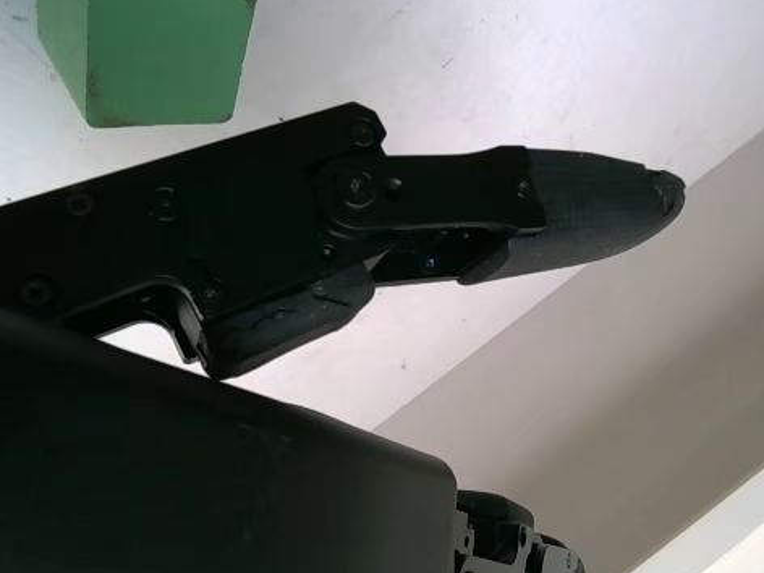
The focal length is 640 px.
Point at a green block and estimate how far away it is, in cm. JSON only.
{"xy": [146, 7], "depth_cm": 17.2}
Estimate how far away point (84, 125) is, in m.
0.242
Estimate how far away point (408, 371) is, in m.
0.610
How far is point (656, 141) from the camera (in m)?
0.553
